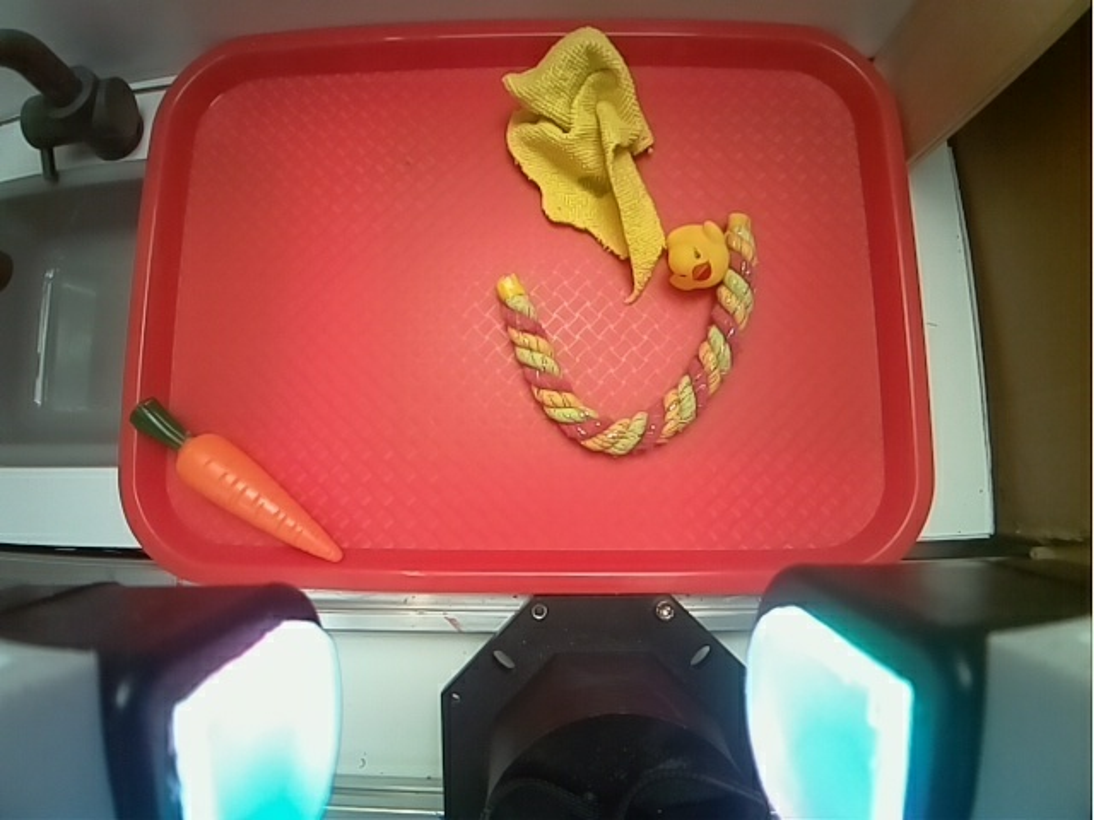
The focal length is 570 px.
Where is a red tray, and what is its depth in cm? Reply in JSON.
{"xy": [342, 255], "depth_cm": 30.9}
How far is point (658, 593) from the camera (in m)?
0.269
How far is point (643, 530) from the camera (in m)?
0.288
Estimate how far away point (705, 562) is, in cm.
27.6
